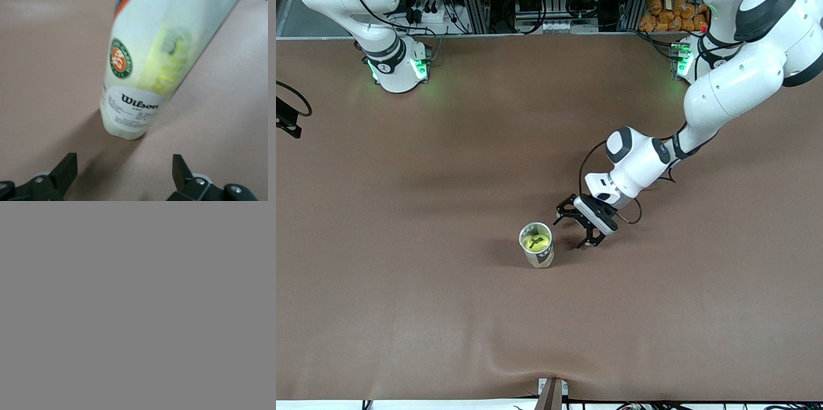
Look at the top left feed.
### How far must the fingertips go to be at the ball at pixel 171,62? Use a full sentence.
Measured at the fingertips, my distance to the ball at pixel 171,62 is 110 mm.

### State the gripper-frame displacement from the fingertips to the can at pixel 134,83. Use a full sentence.
For the tool tip to get to the can at pixel 134,83, move it 10 mm right, 79 mm up and 33 mm back.

